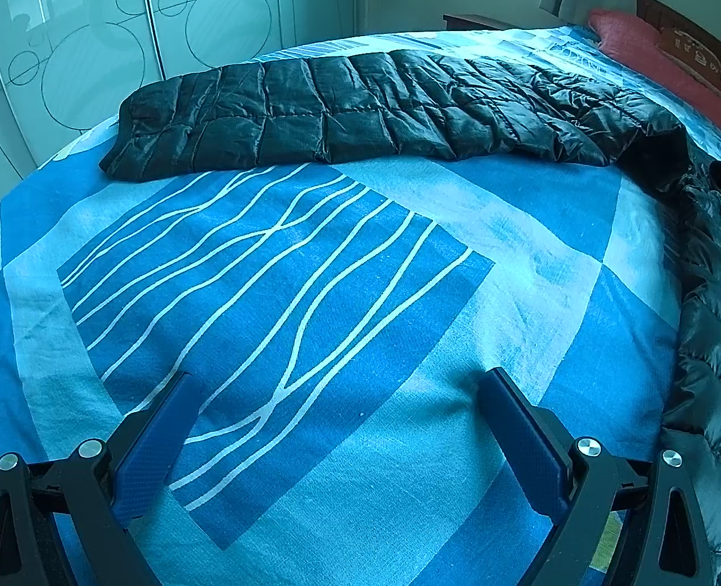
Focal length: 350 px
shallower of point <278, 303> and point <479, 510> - Point <479, 510>.
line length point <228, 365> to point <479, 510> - 8.9 cm.
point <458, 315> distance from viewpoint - 11.7 cm.
